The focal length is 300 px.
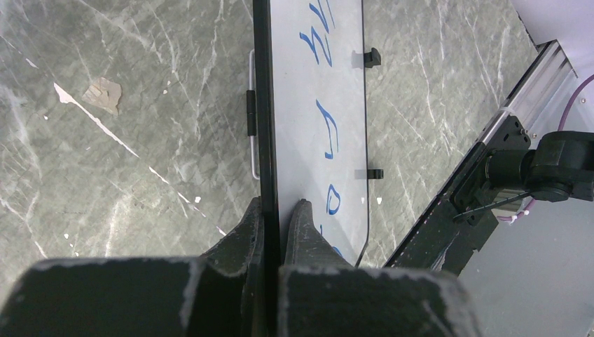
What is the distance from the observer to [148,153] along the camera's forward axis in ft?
1.044

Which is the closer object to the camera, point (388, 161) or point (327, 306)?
point (327, 306)

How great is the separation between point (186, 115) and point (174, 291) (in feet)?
1.064

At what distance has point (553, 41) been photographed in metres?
0.558

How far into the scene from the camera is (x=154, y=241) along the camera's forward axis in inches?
12.70

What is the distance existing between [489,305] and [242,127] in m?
0.508

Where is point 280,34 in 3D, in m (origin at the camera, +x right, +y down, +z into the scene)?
(-0.007, -0.058, 0.129)

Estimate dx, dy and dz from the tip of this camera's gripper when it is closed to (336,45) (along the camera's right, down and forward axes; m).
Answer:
(0.038, -0.116, 0.089)

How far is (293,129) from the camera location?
0.457 ft

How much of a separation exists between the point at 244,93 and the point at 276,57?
0.785 ft

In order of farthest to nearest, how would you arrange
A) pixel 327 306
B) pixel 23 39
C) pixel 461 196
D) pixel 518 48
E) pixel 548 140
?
pixel 518 48 > pixel 461 196 > pixel 548 140 > pixel 23 39 > pixel 327 306

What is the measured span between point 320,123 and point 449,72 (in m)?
0.384

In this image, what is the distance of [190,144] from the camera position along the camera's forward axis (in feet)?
1.094

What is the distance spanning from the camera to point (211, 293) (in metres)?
0.041

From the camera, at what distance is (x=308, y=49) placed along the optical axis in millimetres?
165

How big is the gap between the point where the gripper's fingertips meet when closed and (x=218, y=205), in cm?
21.5

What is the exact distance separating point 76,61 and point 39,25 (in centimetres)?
4.1

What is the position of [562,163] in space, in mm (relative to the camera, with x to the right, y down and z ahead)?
(333, -9, 374)

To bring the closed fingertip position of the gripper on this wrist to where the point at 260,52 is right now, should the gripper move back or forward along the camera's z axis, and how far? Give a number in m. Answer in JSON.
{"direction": "back", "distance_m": 0.032}

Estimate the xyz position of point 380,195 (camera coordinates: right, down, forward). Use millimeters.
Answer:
(118, 35, 426)

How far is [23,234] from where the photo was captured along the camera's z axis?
282mm

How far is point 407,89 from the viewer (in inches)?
17.30

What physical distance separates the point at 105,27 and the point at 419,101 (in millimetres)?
406

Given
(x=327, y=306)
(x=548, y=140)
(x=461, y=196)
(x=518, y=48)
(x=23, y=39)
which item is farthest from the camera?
(x=518, y=48)

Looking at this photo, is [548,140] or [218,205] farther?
[548,140]

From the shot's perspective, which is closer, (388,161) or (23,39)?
(23,39)

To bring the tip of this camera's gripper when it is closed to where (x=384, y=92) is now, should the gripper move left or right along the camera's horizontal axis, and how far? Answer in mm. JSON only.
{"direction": "right", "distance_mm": 130}
